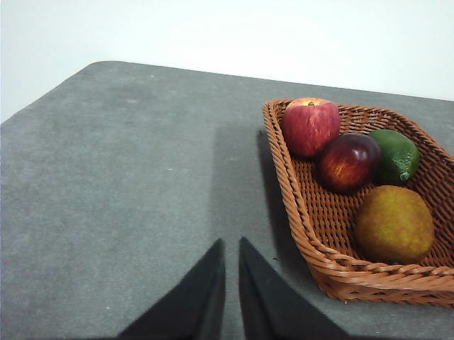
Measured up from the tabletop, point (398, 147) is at six centimetres.
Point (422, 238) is five centimetres above the tabletop.
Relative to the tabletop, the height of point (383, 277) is five centimetres.
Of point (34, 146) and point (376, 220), point (34, 146) is lower.
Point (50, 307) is zero centimetres above the tabletop.
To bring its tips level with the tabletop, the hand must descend eleven centimetres.
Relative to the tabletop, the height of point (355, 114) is five centimetres.
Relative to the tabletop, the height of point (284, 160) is six centimetres.
